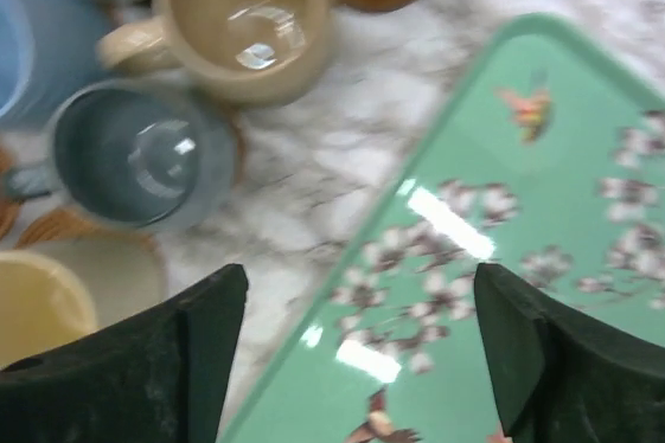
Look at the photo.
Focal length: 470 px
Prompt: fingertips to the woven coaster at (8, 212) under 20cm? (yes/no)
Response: No

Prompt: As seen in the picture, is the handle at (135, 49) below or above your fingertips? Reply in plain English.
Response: In the picture, the handle at (135, 49) is above the fingertips.

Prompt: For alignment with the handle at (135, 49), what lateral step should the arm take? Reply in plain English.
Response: Maybe 12.5cm left.

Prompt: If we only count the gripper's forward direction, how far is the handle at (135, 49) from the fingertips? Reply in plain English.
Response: Estimated 15.2cm.

